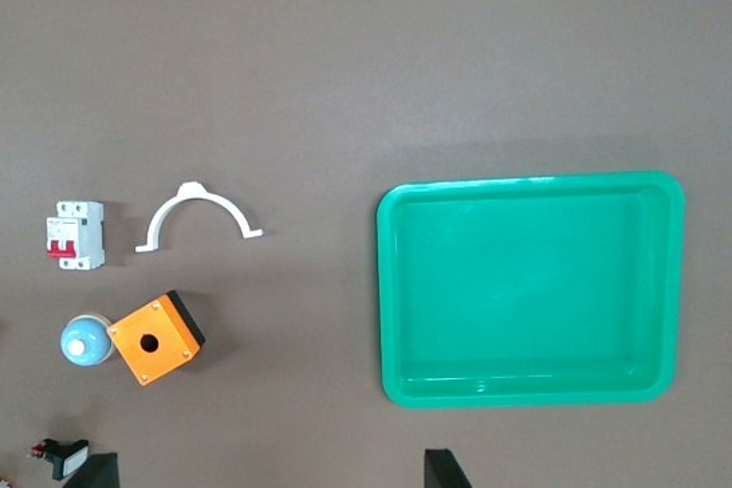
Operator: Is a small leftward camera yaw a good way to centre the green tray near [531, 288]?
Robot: no
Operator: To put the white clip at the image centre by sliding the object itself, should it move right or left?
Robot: right
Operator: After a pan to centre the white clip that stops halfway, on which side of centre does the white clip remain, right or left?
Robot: left
